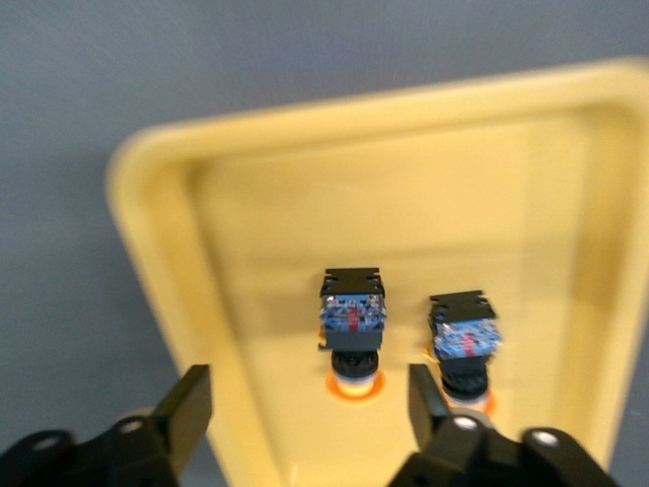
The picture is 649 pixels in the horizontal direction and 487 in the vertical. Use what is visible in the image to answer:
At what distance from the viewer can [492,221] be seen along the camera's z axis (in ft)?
0.749

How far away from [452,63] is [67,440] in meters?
0.213

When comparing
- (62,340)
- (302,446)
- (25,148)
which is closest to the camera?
(25,148)

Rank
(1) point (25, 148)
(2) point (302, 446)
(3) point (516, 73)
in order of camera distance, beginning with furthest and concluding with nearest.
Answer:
(2) point (302, 446) > (1) point (25, 148) > (3) point (516, 73)

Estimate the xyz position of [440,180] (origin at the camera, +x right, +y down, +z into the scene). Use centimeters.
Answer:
(6.3, -3.6, 21.9)

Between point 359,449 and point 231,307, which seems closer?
point 231,307

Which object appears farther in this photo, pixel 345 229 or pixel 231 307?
pixel 231 307

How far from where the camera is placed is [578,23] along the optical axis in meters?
0.184

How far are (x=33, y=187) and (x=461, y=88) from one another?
0.803ft

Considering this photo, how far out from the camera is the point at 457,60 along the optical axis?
0.192 metres

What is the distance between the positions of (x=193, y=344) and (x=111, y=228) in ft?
0.286

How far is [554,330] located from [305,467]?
0.222 metres

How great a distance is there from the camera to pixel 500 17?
184 millimetres

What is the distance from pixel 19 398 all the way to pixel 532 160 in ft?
1.319

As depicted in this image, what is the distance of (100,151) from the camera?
219 mm

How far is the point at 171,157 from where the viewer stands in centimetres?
19.3

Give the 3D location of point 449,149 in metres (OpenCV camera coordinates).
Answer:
(0.066, -0.052, 0.212)

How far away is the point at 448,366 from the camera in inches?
9.20

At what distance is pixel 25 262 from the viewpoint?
9.93 inches

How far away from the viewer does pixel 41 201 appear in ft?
0.766

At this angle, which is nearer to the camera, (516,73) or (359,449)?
(516,73)

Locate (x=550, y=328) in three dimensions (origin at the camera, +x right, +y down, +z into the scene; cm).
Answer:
(14.8, 5.5, 25.8)

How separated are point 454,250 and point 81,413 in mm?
312
